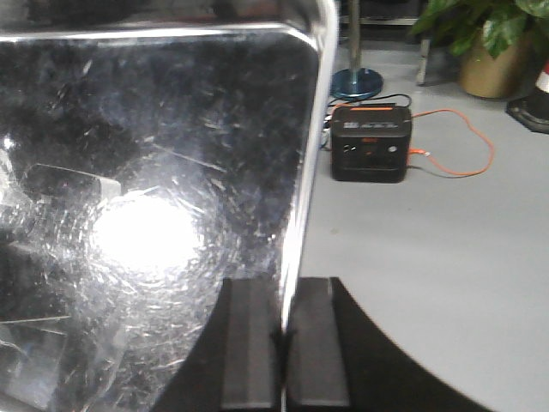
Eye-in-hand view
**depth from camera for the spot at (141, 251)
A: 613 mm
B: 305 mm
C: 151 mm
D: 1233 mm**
C

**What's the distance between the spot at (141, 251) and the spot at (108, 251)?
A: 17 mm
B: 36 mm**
A

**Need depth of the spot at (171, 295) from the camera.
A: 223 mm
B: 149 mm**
B

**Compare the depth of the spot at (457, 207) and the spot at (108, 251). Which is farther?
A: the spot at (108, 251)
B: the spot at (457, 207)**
B

